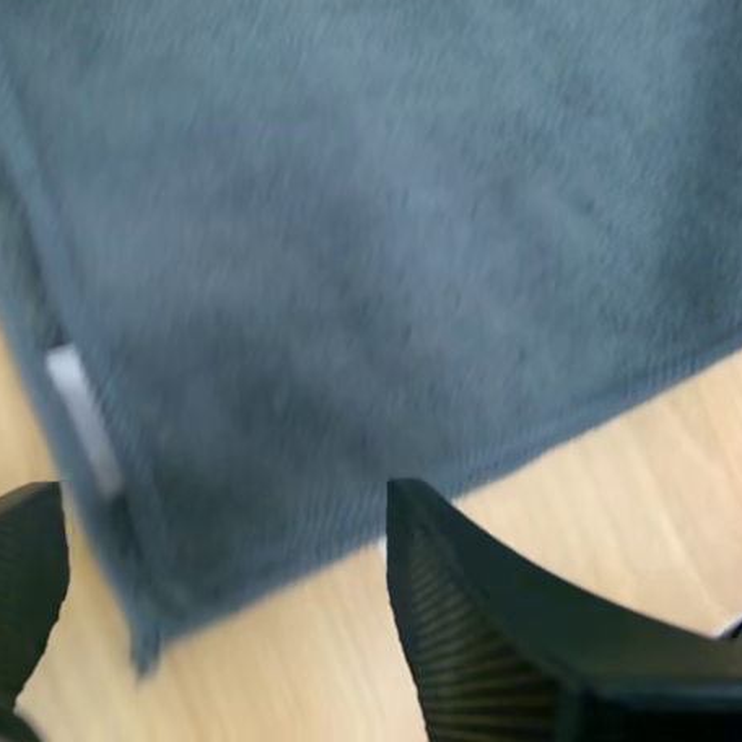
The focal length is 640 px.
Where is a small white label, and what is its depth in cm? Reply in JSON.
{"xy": [82, 420], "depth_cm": 13.3}
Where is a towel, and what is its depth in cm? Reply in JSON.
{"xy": [379, 205], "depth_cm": 15.8}
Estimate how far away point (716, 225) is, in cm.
19.3
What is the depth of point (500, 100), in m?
0.172
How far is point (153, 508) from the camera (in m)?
0.135
